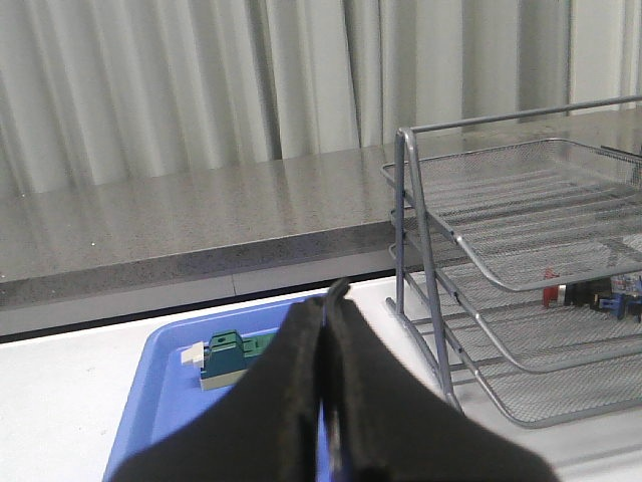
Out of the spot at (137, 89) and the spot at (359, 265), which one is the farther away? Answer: the spot at (137, 89)
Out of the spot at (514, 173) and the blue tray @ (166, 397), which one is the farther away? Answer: the spot at (514, 173)
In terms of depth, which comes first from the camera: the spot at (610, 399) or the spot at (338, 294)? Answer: the spot at (338, 294)
